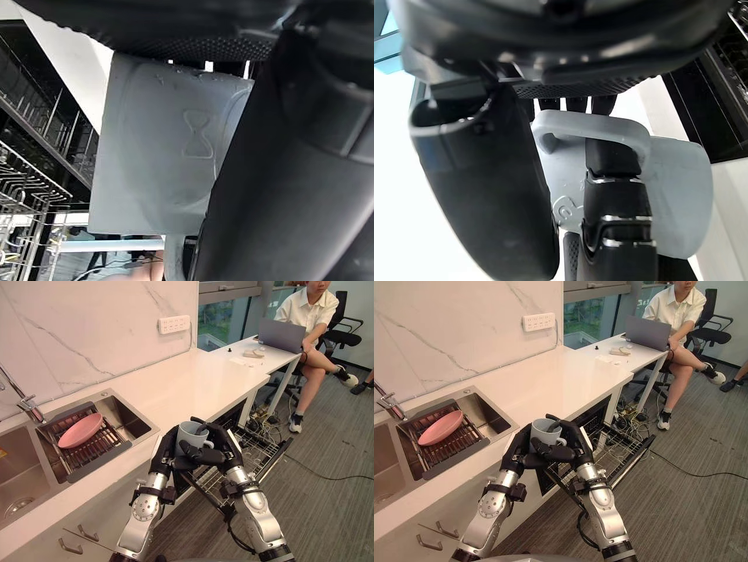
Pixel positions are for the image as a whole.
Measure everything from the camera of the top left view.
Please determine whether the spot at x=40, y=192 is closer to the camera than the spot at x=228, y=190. No
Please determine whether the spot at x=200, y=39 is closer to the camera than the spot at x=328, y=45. No
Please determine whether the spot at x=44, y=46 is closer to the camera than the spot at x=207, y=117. No
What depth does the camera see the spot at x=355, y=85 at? 3.6 cm
